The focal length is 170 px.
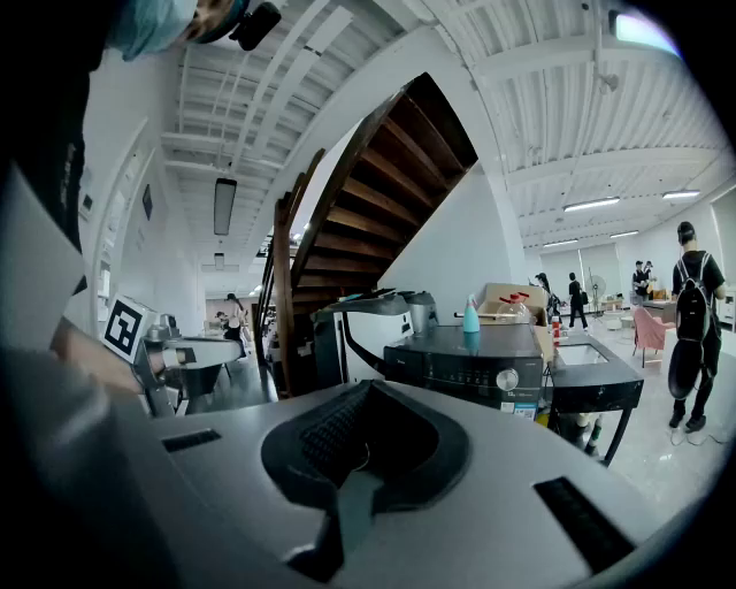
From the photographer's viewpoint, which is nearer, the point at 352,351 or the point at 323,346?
the point at 352,351

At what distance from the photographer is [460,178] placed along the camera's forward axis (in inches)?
64.36

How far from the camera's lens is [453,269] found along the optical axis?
72.16 inches

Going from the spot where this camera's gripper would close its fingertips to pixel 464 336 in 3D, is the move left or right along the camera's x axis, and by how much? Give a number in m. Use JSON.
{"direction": "right", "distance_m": 0.441}

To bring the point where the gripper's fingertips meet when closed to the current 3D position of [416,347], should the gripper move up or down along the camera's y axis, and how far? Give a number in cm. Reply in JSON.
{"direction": "down", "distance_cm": 15.6}

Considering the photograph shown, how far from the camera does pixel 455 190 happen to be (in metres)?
1.74

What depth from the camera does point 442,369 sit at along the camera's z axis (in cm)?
54.4

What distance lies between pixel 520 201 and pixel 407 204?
100.99 inches

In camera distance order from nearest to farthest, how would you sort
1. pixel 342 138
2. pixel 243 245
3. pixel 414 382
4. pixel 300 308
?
1. pixel 414 382
2. pixel 342 138
3. pixel 300 308
4. pixel 243 245

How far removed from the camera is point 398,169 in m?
1.38

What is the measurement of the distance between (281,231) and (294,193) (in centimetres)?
43.4

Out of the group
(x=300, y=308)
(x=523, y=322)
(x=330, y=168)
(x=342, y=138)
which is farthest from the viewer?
(x=300, y=308)

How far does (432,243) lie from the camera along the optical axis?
1955mm

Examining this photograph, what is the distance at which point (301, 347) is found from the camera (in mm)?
2095

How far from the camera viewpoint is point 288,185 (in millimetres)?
1584

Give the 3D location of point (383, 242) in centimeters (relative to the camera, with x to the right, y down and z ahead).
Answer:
(15.5, -66.4, 210.1)

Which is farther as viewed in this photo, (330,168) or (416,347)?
(330,168)

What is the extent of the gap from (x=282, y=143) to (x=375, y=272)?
1834 millimetres

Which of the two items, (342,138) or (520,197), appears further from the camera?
(520,197)

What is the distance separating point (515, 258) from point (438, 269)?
937mm

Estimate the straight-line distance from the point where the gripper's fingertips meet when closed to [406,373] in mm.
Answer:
621

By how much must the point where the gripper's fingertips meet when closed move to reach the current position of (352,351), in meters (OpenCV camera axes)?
(-0.108, 0.293, 0.931)

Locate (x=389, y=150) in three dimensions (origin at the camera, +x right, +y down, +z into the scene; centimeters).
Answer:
(14.7, -117.8, 115.9)

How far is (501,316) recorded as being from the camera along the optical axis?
1.06 meters

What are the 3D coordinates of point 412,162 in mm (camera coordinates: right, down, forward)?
(369, -1189, 1310)

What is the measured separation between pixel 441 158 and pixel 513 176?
1316mm

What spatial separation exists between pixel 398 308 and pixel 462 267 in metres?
1.13
